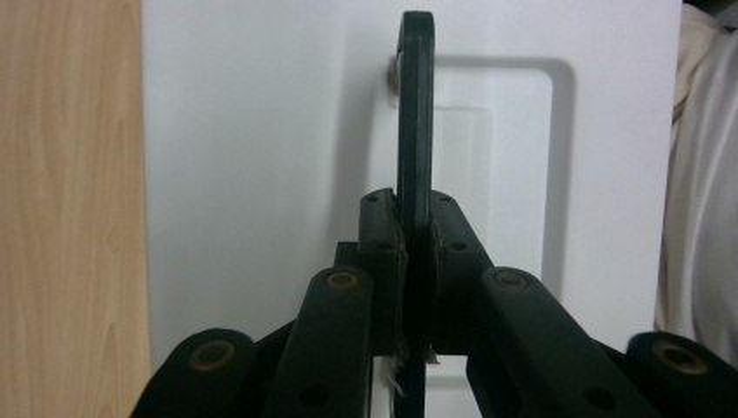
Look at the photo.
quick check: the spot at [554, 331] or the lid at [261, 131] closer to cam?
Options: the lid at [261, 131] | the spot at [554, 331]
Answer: the spot at [554, 331]
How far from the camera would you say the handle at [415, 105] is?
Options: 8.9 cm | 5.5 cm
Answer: 8.9 cm
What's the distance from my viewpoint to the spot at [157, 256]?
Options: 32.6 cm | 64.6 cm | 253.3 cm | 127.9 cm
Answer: 32.6 cm
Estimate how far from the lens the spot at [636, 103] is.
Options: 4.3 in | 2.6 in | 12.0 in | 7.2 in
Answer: 12.0 in
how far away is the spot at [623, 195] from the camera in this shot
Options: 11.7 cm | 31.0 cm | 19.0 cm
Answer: 31.0 cm
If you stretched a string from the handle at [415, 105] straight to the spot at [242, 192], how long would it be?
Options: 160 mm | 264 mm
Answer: 264 mm
